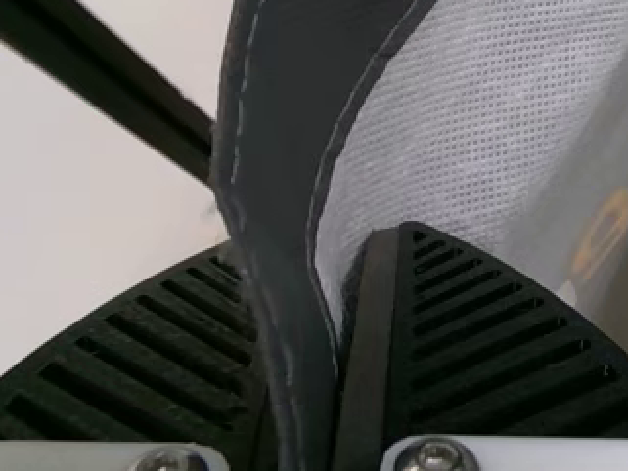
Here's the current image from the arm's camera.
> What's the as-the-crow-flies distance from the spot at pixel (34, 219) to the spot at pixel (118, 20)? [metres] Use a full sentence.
The spot at pixel (34, 219) and the spot at pixel (118, 20) sit about 0.117 m from each other.
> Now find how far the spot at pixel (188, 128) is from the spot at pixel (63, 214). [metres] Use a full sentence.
From the spot at pixel (63, 214) to the spot at pixel (188, 128) it is 0.101 m.
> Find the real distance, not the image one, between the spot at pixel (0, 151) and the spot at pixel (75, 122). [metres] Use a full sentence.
The segment joining the spot at pixel (0, 151) and the spot at pixel (75, 122) has a length of 0.046 m.
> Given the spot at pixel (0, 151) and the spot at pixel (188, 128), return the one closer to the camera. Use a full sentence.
Of the spot at pixel (0, 151) and the spot at pixel (188, 128), the one in front from the camera's view is the spot at pixel (0, 151).
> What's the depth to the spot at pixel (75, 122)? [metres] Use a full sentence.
The scene depth at the spot at pixel (75, 122) is 0.426 m.
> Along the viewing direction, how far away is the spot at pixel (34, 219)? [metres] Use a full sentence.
The picture puts the spot at pixel (34, 219) at a depth of 0.422 m.
